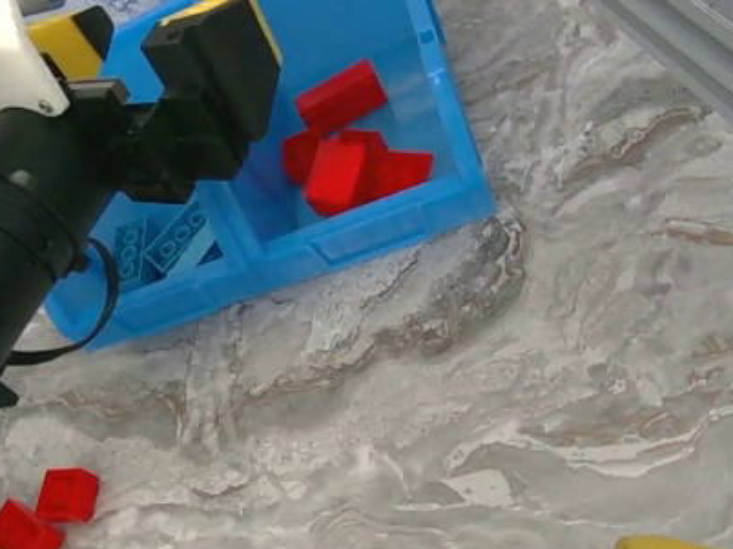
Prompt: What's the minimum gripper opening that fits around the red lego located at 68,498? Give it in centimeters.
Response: 3.9cm.

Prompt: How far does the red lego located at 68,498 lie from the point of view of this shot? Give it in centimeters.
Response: 46.3cm.

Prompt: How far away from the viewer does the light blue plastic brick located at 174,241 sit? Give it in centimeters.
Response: 54.8cm.

